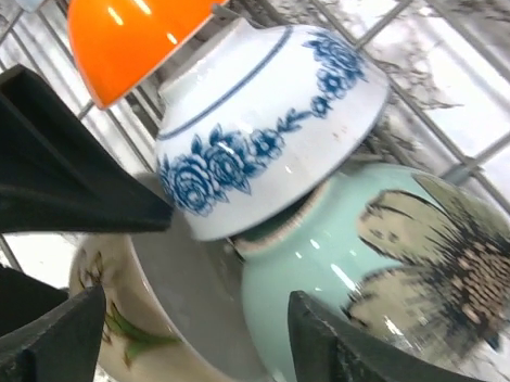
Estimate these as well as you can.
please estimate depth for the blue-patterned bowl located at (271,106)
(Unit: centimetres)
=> 15.4 centimetres
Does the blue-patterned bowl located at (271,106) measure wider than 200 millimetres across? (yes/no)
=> no
